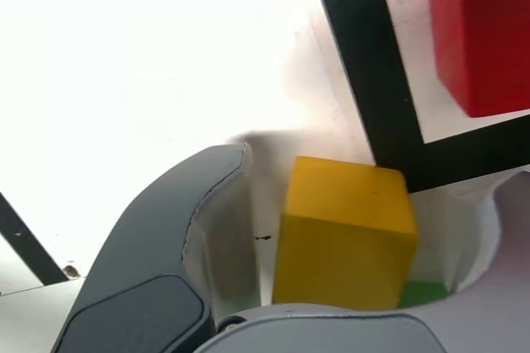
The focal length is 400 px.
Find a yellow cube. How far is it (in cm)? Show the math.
Location: (348, 232)
Endpoints: (281, 228), (415, 244)
Span in pixels = √((415 − 281)² + (244 − 228)²) = 135 px
True span ≈ 3.9 cm
Depth = focal length × true span / span in pixels = 400 × 3.9 / 135 = 11.6 cm
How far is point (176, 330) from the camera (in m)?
0.066
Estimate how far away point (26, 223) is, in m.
0.200
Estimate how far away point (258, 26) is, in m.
0.131
